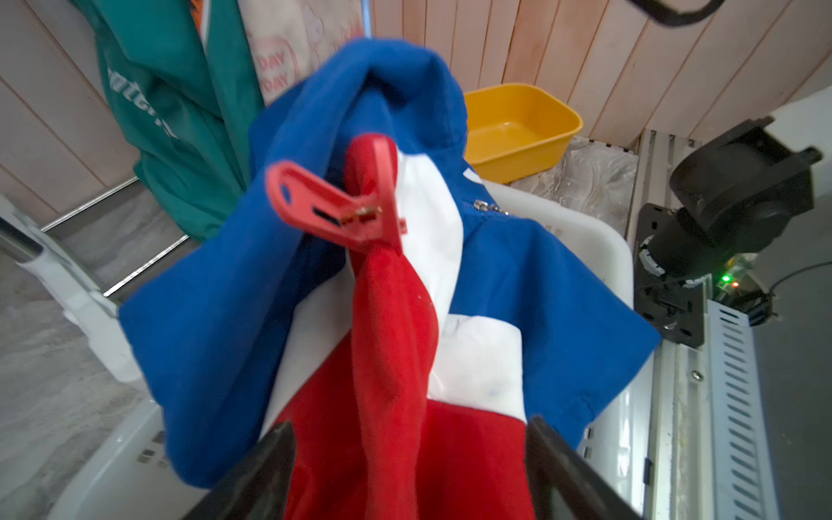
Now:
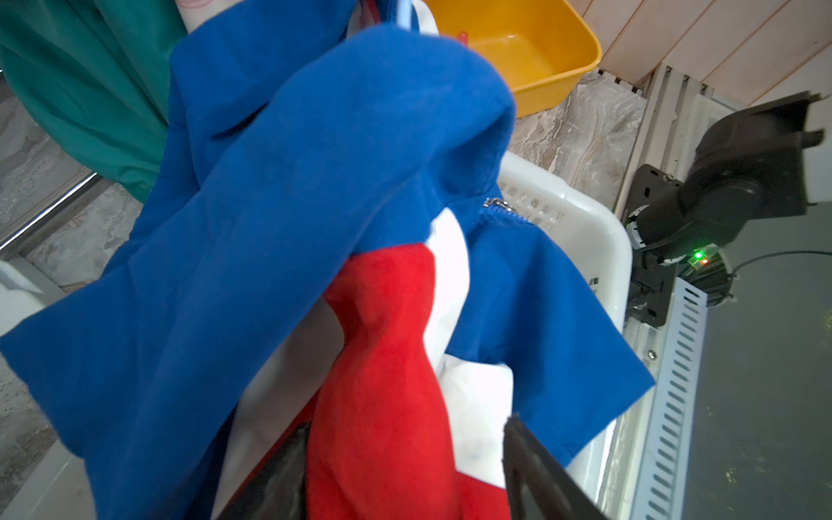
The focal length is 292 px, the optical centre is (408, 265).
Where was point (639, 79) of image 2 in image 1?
[629, 143]
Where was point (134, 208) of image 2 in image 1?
hidden
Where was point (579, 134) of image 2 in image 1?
[578, 186]
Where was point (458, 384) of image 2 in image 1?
[471, 334]
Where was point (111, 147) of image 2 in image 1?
[203, 212]
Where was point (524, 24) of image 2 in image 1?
[516, 114]
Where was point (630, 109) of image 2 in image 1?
[624, 164]
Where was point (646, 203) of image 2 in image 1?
[654, 233]
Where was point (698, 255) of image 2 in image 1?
[726, 278]
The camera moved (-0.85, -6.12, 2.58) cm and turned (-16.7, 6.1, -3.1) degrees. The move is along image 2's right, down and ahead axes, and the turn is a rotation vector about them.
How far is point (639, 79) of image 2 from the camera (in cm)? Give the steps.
Same point in image 1: (629, 143)
Lens distortion: small, but non-square pixels can throw off triangulation
Estimated depth ≈ 48.8 cm
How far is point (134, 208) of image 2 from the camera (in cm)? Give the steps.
Same point in image 1: hidden, so can't triangulate
Estimated depth ≈ 28.9 cm
